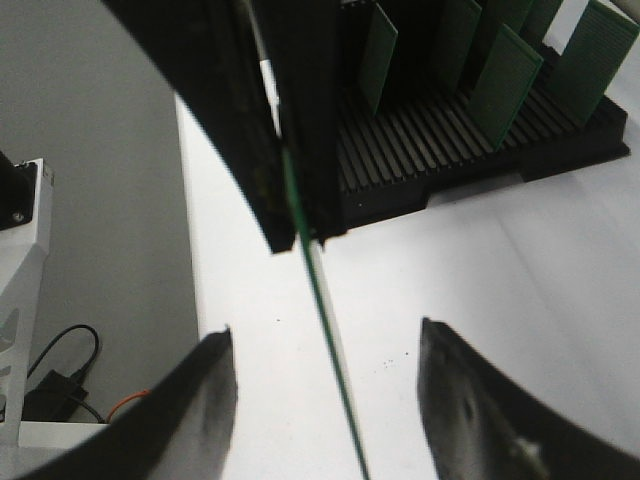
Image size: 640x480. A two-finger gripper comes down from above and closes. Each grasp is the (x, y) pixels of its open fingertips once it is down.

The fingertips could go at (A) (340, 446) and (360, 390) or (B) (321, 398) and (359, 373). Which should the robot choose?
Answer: B

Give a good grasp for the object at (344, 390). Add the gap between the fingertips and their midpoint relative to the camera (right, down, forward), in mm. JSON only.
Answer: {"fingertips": [[327, 408], [366, 395]], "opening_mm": 27, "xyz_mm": [19, 111, 317]}

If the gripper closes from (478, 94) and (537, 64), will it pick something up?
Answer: Yes

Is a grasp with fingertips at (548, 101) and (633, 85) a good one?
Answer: No

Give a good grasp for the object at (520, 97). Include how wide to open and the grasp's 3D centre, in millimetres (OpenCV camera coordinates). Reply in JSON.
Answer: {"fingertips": [[476, 54], [539, 111]], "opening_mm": 88, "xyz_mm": [144, -113, 379]}

